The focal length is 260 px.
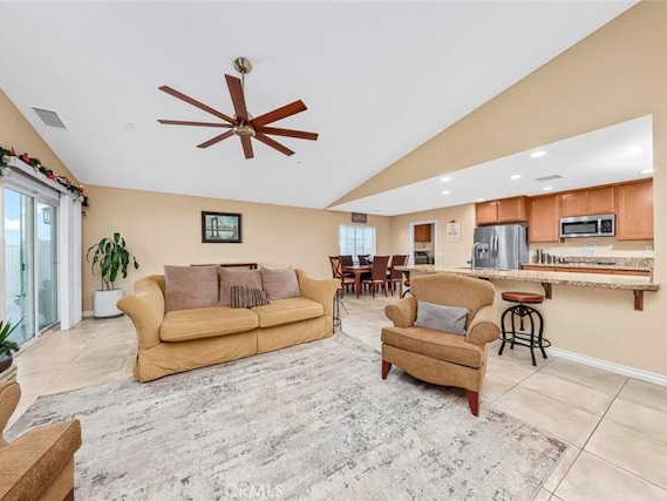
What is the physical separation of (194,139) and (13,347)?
2.84 m

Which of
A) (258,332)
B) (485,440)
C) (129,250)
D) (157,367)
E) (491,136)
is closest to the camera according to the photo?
(485,440)

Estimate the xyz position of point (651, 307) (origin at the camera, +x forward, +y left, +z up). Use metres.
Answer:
(2.41, -2.74, -0.50)

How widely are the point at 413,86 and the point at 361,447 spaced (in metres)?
3.47

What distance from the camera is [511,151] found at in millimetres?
3150

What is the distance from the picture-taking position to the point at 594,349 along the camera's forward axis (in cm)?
271

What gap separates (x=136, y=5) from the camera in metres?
1.93

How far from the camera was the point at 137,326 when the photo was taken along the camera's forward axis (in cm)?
222

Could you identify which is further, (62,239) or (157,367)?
(62,239)

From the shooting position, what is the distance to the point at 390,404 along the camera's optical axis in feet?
6.62

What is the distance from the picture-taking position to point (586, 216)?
4.57m

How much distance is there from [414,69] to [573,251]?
437cm

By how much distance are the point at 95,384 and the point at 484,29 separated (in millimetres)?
4720

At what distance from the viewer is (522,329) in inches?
120

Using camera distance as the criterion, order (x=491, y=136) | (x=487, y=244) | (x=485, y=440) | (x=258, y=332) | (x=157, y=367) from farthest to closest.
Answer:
(x=487, y=244)
(x=491, y=136)
(x=258, y=332)
(x=157, y=367)
(x=485, y=440)

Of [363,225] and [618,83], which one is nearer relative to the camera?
[618,83]

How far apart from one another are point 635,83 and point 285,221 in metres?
5.59

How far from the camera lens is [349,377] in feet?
7.94

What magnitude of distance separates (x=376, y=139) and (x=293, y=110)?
7.27 ft

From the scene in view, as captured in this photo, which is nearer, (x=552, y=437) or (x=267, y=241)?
(x=552, y=437)

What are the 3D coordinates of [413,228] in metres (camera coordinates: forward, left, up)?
(7.84, -2.30, 0.65)

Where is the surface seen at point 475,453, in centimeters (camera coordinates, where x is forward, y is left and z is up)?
(156, -81, -117)

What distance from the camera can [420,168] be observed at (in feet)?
14.3
